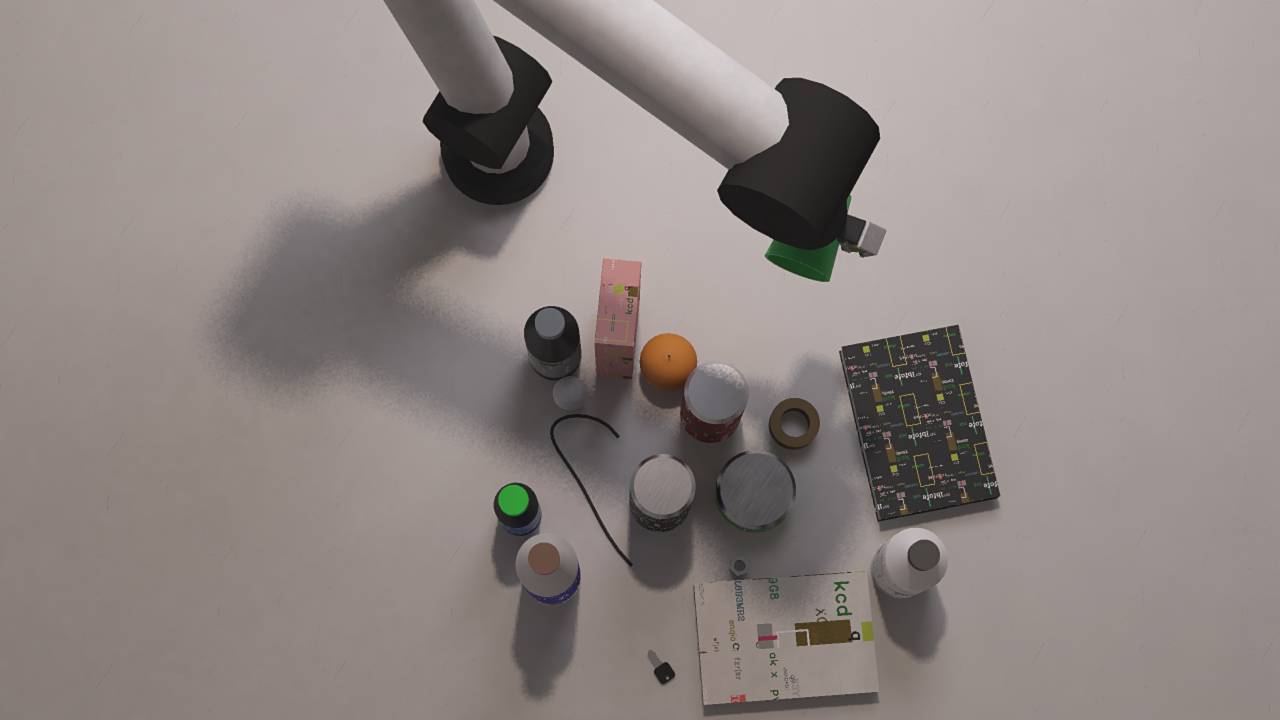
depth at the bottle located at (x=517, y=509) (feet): 5.3
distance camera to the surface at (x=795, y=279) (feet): 5.9
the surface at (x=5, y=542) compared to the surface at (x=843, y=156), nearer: surface at (x=843, y=156)
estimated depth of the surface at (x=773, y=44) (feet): 6.1
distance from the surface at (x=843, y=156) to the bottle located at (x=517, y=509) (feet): 1.8
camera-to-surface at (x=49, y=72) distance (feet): 6.0
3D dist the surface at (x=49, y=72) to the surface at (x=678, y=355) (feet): 2.6
